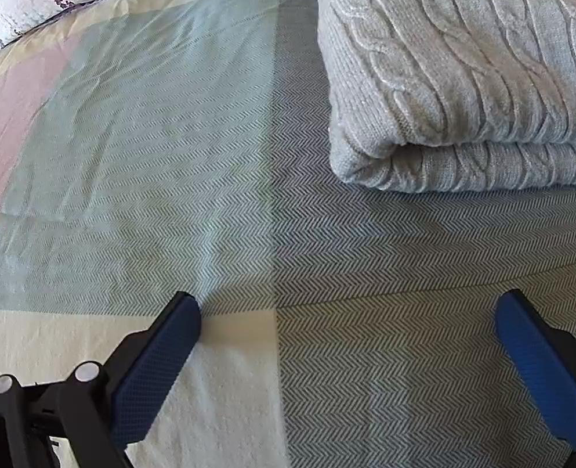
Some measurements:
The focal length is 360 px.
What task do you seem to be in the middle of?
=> I seem to be handling or folding a piece of clothing, though I'm not holding anything between my fingers right now.
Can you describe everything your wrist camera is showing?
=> A folded grey cable-knit item lies at the upper right, on fabric with large blocks of grey, muted green and cream. A bit of pink shows at the left edge, and some patterned material is just visible in the top left corner. The two dark blue fingers of my gripper reach in from the lower left and lower right.
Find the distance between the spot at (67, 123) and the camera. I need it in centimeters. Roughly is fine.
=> approx. 16 cm
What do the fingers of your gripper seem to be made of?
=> They look like smooth, dark blue rubber or plastic.
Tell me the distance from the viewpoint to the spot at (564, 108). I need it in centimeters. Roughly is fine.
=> approx. 9 cm
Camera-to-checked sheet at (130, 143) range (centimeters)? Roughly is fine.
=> approx. 14 cm
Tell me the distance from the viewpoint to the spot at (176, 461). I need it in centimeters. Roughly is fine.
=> approx. 8 cm
